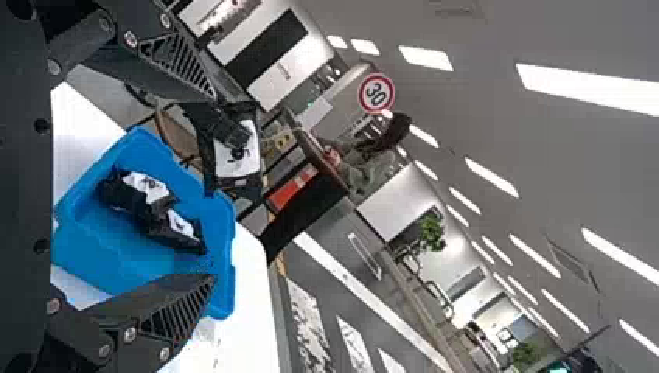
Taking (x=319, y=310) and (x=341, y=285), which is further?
(x=341, y=285)

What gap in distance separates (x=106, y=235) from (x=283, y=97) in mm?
7148

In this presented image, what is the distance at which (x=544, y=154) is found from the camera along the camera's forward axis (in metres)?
3.55

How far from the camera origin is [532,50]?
2660 mm

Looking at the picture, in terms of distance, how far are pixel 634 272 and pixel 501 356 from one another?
3.67 metres

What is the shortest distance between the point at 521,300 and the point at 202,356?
7876 mm

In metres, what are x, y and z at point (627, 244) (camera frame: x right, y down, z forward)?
(2.976, 0.606, 3.397)

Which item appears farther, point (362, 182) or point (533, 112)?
point (533, 112)

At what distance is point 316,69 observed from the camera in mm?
7304

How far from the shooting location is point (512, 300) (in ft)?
22.79

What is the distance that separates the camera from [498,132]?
4.07 metres

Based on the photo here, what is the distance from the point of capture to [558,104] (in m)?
2.87

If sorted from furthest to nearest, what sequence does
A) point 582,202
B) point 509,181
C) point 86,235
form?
1. point 509,181
2. point 582,202
3. point 86,235

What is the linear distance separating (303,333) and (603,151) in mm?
2860

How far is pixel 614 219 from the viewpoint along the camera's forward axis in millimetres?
3294

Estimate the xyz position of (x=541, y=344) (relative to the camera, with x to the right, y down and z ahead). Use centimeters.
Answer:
(395.4, 303.5, 636.9)

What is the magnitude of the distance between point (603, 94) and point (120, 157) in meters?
2.82

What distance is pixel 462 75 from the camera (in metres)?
3.83

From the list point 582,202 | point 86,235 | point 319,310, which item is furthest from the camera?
point 582,202

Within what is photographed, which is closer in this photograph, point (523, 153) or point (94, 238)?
point (94, 238)

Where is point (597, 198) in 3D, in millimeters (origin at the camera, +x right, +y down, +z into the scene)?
(2584, 127, 3278)

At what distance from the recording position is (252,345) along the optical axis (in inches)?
22.53

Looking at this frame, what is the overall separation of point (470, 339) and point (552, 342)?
146.0 centimetres
